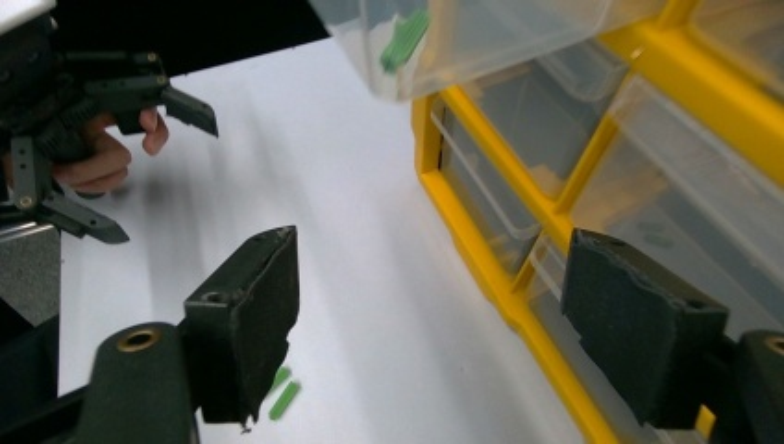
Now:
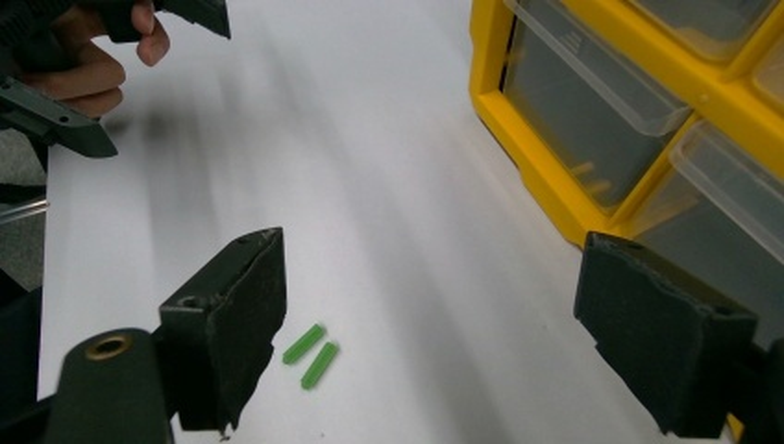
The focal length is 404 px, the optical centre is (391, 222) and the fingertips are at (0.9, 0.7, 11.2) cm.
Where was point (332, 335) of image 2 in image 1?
[295, 375]
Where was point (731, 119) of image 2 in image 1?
[559, 240]
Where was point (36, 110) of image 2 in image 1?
[72, 215]
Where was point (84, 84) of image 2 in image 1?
[98, 169]
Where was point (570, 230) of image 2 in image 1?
[486, 289]
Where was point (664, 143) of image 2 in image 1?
[530, 244]
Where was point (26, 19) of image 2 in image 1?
[60, 134]
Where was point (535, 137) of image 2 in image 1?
[463, 211]
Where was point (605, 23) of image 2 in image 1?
[491, 154]
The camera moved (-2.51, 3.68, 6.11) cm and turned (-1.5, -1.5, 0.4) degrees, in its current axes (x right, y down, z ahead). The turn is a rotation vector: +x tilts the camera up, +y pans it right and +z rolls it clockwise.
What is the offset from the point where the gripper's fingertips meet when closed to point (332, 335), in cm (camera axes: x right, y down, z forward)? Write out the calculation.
Match in image 1: (295, 375)
Lens distortion: small
With the camera's turn undone = (295, 375) rotated by (1.5, 1.5, -0.4) degrees = (308, 363)
Parallax in y = 363 − 335 = 28 px
Pixels from centre = 363 − 222 = 141 px
Depth = (focal length × move down − pixels from centre × move ahead) / parallax = (404 × 3.68 − 141 × 6.11) / 28 = (1486.72 − 861.51) / 28 = 625.21 / 28 = 22.3 cm
Right of the camera = (x − centre x) × depth / focal length = (332 − 391) × 22.3 / 404 = -3.3 cm
Down from the camera = (y − centre y) × depth / focal length = (335 − 222) × 22.3 / 404 = 6.2 cm
Offset = (right, down, depth) − fingertips = (-3.3, 6.2, 22.3) − (0.9, 0.7, 11.2) = (-4.2, 5.5, 11.1) cm
Would the fingertips close on that exact spot? no
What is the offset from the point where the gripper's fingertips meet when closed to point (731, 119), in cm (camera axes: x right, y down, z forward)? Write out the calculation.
Match in image 1: (559, 240)
Lens distortion: small
With the camera's turn undone = (559, 240) rotated by (1.5, 1.5, -0.4) degrees = (571, 228)
Parallax in x = 571 − 731 = -160 px
Pixels from centre = 571 − 391 = 180 px
Depth = (focal length × move right − pixels from centre × move ahead) / parallax = (404 × (-2.51) − 180 × 6.11) / (-160) = (-1014.04 − 1099.8) / (-160) = -2113.84 / (-160) = 13.2 cm
Right of the camera = (x − centre x) × depth / focal length = (731 − 391) × 13.2 / 404 = 11.1 cm
Down from the camera = (y − centre y) × depth / focal length = (119 − 222) × 13.2 / 404 = -3.4 cm
Offset = (right, down, depth) − fingertips = (11.1, -3.4, 13.2) − (0.9, 0.7, 11.2) = (10.2, -4.1, 2.0) cm
Would the fingertips close on that exact spot? no
